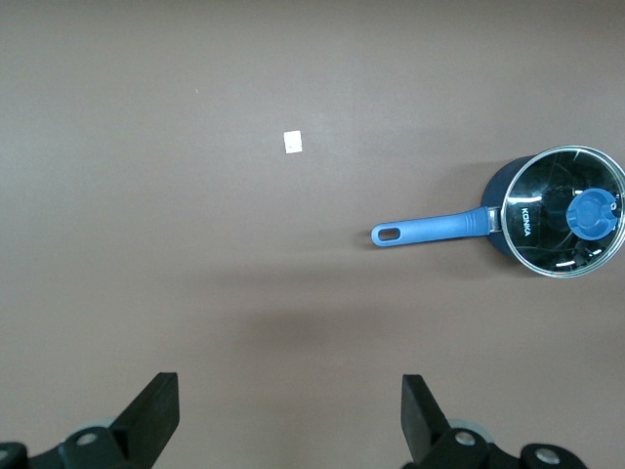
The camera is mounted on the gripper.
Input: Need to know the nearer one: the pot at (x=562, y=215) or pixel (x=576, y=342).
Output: pot at (x=562, y=215)
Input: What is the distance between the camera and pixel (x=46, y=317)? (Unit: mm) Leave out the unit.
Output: 591
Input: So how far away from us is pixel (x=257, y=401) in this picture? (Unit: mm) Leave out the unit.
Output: 606
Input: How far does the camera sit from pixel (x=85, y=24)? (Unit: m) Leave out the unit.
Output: 0.54
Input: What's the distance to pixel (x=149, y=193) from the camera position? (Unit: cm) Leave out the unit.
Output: 57
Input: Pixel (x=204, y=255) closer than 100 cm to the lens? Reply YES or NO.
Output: YES.
